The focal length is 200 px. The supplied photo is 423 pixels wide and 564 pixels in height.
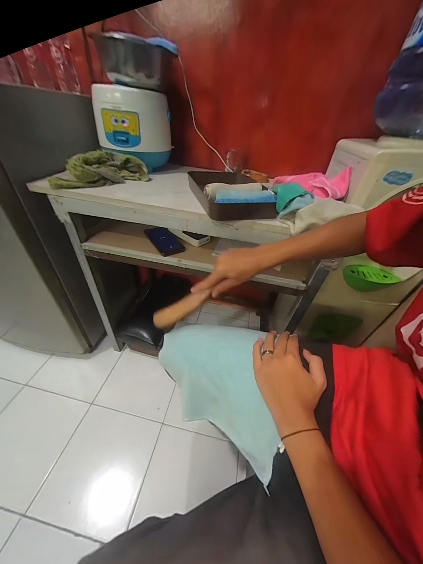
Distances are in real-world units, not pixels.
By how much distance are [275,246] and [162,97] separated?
606 mm

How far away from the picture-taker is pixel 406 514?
176 mm

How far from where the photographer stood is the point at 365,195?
0.506 metres

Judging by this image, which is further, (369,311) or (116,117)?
(369,311)

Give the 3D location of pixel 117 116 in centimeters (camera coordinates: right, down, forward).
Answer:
(-26.7, -47.0, 57.1)

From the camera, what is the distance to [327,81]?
82.5 centimetres

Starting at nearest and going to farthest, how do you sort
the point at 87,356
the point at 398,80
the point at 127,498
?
the point at 398,80, the point at 127,498, the point at 87,356

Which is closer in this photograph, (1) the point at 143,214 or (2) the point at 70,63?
(1) the point at 143,214

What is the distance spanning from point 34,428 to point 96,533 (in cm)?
40.8

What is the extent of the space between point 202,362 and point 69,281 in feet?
2.096

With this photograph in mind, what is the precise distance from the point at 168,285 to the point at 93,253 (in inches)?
23.60

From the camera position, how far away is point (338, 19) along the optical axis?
0.671m

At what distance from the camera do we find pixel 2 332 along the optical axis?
3.004 ft

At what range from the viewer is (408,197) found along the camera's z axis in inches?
11.18

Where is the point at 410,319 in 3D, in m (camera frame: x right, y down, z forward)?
(0.262, 0.050, 0.264)

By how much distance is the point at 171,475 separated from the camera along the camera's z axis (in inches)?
23.38

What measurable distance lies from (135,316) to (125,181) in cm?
74.6

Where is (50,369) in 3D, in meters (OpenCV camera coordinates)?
(-0.732, 0.396, 0.913)

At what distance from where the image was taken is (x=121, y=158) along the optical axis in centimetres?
61.7

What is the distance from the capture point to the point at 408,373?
0.864 ft

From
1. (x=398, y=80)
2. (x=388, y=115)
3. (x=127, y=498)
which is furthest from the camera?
(x=127, y=498)

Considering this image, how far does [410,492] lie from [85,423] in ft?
3.142

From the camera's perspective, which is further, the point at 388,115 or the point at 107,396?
the point at 107,396
